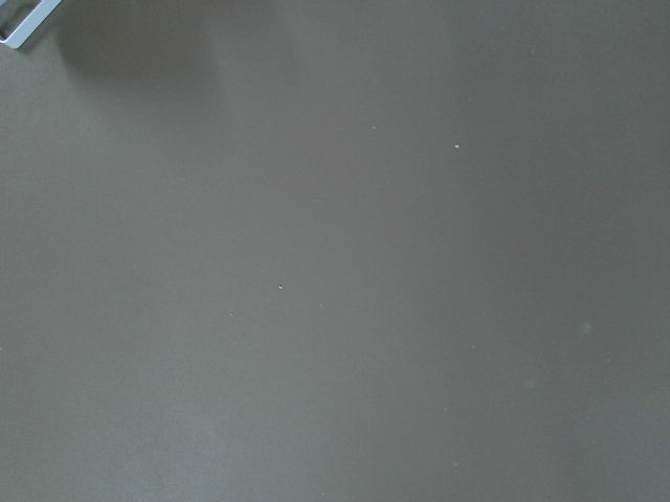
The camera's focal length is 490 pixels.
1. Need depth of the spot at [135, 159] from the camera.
Its depth is about 385 millimetres.
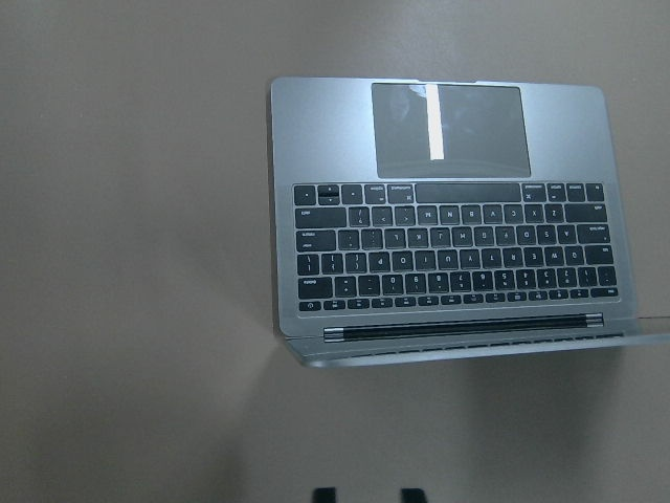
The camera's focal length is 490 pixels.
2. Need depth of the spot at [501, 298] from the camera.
Its depth is about 398 millimetres.
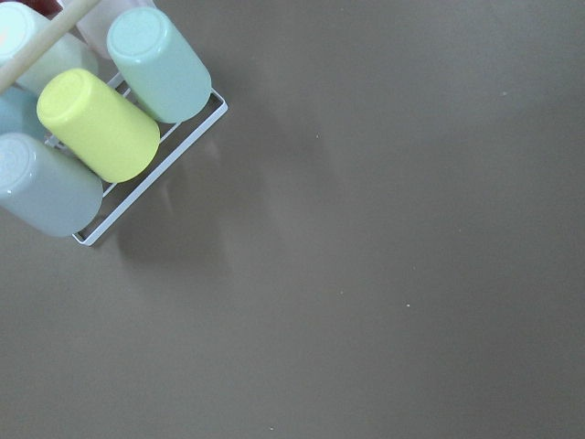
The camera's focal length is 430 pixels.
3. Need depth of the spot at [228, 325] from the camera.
Its depth is about 445 millimetres.
